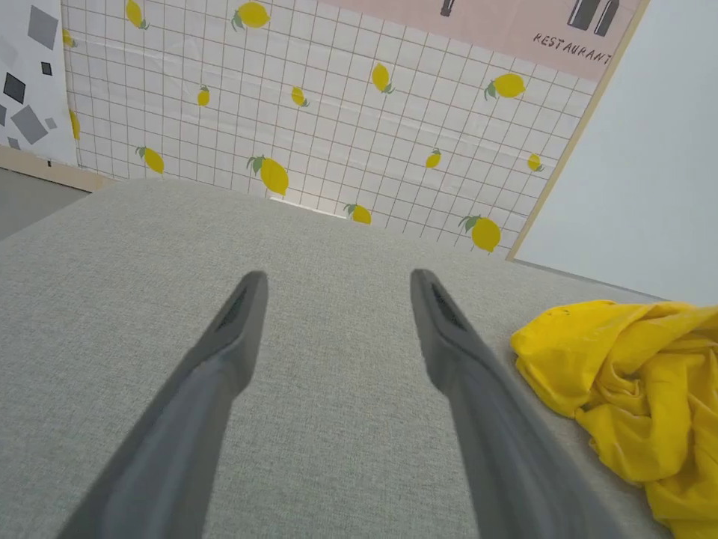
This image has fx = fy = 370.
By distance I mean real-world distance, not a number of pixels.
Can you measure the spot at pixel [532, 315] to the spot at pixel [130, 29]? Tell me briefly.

About 102.3 cm, straight-line.

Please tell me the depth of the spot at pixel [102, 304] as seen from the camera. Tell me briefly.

Its depth is about 24.7 cm.

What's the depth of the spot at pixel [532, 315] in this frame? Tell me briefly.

Its depth is about 37.9 cm.

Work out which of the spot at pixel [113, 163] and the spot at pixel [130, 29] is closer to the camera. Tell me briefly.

That would be the spot at pixel [130, 29].

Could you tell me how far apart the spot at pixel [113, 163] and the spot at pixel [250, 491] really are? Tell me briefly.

110.1 cm or so.

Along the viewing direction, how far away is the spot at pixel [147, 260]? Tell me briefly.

That's 29.9 cm.

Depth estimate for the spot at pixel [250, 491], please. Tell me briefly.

18.1 cm, roughly.

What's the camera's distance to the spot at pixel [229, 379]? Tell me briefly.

The spot at pixel [229, 379] sits about 7.7 cm away.

